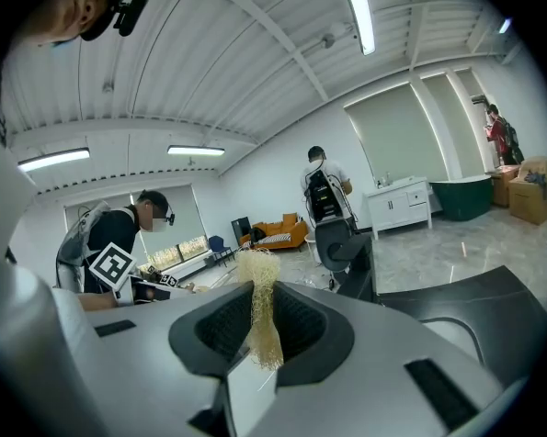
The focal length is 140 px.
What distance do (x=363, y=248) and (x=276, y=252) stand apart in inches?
120.07

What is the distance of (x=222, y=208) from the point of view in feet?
14.331

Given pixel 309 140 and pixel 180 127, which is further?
pixel 309 140

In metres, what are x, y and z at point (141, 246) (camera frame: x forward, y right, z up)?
(2.502, -3.162, -0.695)

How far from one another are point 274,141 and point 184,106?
85.37 inches

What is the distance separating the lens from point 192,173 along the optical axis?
372.5 centimetres

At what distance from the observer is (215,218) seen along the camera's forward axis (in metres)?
4.123

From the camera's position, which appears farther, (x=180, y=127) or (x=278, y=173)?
(x=278, y=173)

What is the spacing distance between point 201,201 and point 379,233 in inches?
175.67

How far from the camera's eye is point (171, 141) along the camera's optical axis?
6.841 feet

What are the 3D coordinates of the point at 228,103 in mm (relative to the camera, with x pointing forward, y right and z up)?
(1799, -711, 1884)

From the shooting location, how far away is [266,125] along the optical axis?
9.254 feet

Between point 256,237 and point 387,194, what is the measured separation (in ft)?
9.174

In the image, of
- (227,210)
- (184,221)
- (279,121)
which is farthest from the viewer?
(227,210)

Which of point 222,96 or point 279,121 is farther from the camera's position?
point 279,121

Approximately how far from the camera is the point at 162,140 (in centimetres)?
192.4

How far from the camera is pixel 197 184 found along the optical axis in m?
3.819

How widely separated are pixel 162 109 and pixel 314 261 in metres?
3.283

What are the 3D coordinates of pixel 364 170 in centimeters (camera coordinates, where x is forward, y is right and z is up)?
(231.1, 172.9, 90.1)

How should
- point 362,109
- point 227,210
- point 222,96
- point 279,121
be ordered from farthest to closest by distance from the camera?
point 227,210
point 279,121
point 362,109
point 222,96

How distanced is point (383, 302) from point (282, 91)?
2883 millimetres

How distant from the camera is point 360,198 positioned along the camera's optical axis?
8.089 feet

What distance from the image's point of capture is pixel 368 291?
9.05 inches
